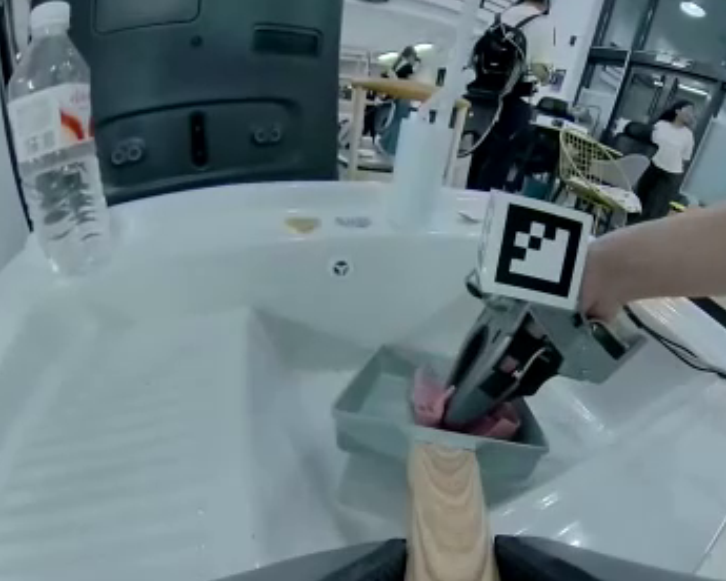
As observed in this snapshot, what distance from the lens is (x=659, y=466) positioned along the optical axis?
11.0 centimetres

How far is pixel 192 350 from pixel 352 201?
250 millimetres

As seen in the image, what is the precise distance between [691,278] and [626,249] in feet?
0.176

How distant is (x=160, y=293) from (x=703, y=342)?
54.6cm

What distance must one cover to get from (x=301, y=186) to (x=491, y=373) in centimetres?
31.8

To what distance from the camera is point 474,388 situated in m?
0.226

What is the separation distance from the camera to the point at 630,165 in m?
1.595

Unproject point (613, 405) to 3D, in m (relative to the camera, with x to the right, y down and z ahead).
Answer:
(0.284, 0.119, 0.272)

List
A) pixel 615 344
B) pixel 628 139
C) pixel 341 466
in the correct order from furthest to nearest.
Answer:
pixel 628 139
pixel 341 466
pixel 615 344

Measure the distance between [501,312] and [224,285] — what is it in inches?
10.08

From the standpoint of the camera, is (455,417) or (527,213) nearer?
(527,213)

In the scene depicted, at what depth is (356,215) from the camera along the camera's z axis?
389 mm

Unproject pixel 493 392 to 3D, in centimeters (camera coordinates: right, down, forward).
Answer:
(10.0, 7.7, 22.2)

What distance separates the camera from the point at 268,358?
0.304 meters

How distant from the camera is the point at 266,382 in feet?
0.845

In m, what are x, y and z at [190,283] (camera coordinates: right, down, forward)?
(-0.163, -0.013, 0.307)

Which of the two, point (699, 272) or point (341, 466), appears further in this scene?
point (341, 466)

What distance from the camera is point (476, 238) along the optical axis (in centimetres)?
39.0

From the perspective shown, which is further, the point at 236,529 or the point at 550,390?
the point at 550,390

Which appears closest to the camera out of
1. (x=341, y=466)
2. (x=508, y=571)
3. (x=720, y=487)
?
(x=508, y=571)

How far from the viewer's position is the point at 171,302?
30.6cm

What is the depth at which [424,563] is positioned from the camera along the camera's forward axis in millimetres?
73

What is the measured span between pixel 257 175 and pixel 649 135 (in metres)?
3.434
